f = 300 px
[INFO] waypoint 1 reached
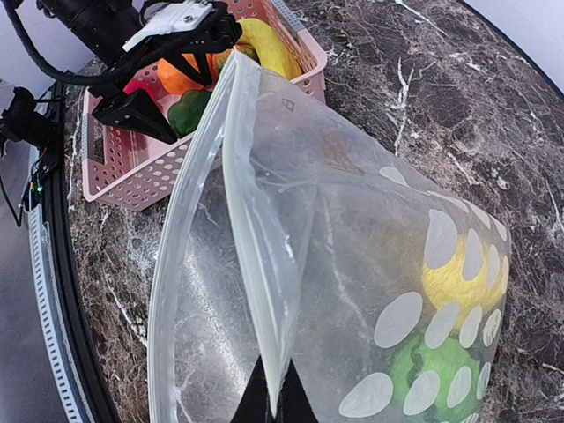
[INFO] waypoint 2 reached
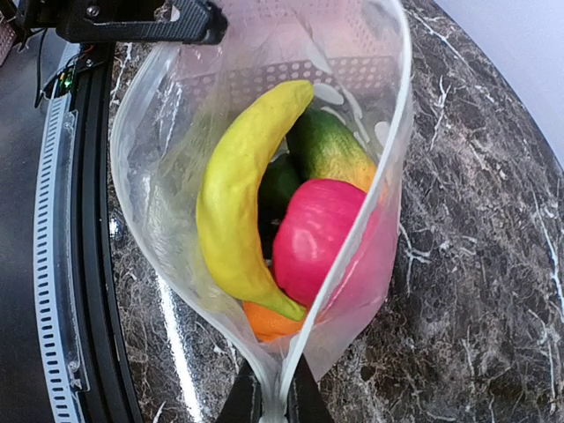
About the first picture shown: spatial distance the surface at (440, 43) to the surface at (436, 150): 16.6 cm.
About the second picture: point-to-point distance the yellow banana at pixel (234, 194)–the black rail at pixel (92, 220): 27.9 cm.
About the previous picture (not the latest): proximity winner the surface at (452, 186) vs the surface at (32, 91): The surface at (452, 186).
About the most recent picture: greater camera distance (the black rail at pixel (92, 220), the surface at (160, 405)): The black rail at pixel (92, 220).
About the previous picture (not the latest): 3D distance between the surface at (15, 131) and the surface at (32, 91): 30.6 cm.
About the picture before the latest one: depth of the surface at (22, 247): 44.0 cm.
